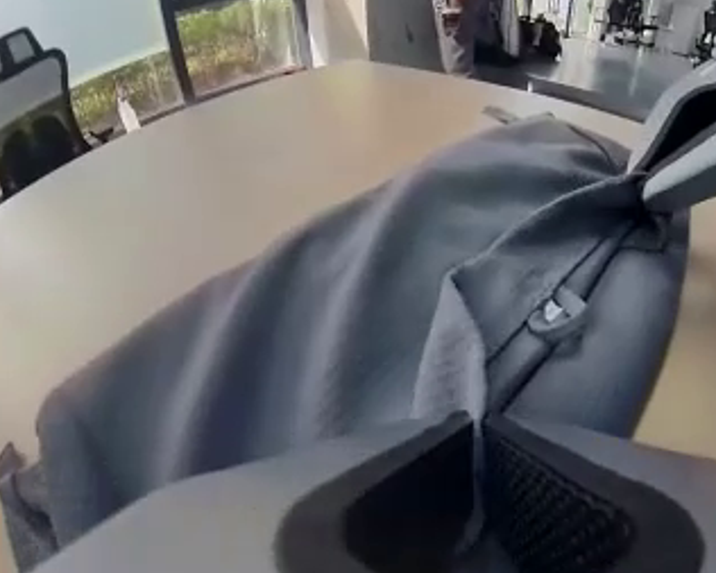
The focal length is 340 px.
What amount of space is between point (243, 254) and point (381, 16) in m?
2.149

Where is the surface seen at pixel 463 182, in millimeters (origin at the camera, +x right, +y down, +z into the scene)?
(70, -72, 219)

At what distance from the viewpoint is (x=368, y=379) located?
15.3 centimetres

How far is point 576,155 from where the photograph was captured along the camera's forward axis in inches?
9.19

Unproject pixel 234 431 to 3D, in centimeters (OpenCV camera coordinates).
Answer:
(-5.8, 6.5, 15.6)

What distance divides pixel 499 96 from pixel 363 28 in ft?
5.691

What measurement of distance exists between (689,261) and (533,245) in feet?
0.506

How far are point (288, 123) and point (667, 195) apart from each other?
493 mm

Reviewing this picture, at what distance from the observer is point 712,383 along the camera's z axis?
12.4cm

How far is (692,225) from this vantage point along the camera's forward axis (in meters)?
0.209

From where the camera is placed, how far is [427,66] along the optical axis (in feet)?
6.993

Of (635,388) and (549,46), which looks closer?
(635,388)

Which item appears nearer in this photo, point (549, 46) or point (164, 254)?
point (164, 254)

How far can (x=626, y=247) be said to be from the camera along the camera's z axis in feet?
0.556

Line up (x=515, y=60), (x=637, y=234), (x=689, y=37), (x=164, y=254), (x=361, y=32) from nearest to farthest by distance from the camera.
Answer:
(x=637, y=234) < (x=164, y=254) < (x=361, y=32) < (x=515, y=60) < (x=689, y=37)

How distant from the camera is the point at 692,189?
120mm

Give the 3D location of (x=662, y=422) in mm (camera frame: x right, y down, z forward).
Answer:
(147, 76, 124)

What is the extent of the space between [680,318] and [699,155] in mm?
109

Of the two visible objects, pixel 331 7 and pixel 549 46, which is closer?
pixel 331 7

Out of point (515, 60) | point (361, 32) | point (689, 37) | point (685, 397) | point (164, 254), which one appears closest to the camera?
point (685, 397)

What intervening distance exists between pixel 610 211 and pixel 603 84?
10.729 ft

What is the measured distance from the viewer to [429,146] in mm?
381

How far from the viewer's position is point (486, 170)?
0.733ft
